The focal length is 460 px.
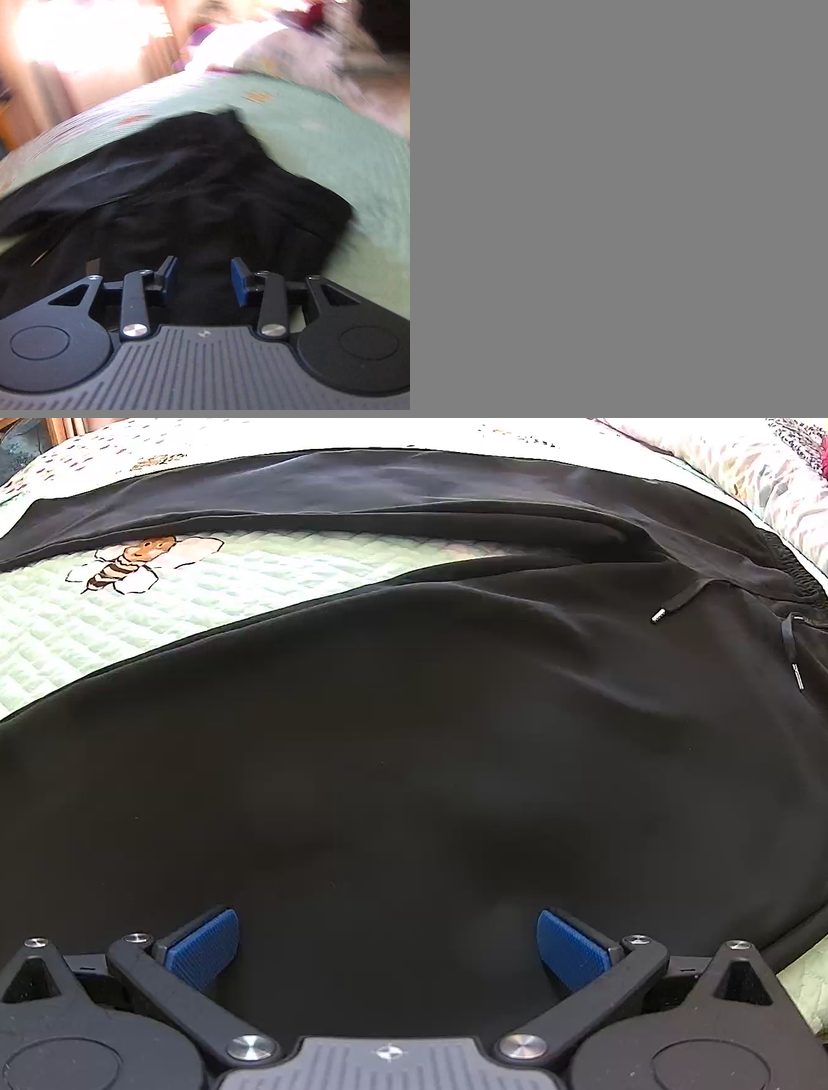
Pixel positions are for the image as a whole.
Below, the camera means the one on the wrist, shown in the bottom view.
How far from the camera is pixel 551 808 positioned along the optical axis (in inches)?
6.60

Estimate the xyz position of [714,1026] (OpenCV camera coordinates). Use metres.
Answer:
(0.050, 0.042, 0.053)

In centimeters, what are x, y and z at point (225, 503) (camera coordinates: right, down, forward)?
(-15.8, -22.2, 33.3)

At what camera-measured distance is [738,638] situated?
10.43 inches

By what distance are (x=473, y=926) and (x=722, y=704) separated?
19.4 cm

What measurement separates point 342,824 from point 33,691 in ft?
0.664

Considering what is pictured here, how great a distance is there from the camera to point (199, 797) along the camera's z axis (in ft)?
0.511

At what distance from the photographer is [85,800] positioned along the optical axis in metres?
0.149

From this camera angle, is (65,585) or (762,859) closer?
(762,859)

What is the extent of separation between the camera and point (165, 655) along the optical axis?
0.592 ft

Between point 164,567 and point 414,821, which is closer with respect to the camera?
point 414,821

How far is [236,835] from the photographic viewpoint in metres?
0.150

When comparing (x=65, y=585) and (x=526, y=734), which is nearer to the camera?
(x=526, y=734)

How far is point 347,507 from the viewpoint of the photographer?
32.2cm

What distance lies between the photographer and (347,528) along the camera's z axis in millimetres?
303

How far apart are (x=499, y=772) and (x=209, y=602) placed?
0.631ft

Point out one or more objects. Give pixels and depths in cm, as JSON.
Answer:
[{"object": "black trousers", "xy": [384, 723], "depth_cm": 18.3}, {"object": "green quilt", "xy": [12, 648], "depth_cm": 21.8}]

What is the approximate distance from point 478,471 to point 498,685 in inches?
13.51
